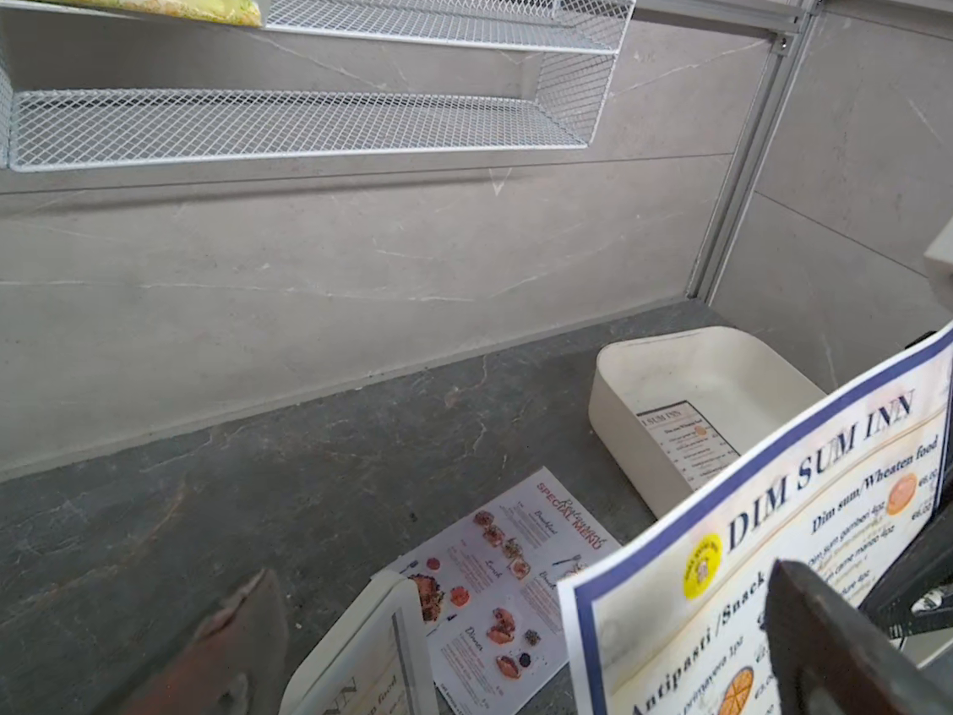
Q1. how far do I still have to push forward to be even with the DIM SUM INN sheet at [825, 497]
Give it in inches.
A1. 2.1 inches.

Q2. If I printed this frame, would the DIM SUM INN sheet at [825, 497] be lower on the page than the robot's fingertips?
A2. No.

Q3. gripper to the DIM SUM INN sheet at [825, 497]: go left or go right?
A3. Right.

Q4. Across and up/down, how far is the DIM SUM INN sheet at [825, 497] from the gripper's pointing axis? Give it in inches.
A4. Right by 3.3 inches, down by 1.3 inches.

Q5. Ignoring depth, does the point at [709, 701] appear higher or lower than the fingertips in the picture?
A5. Lower.

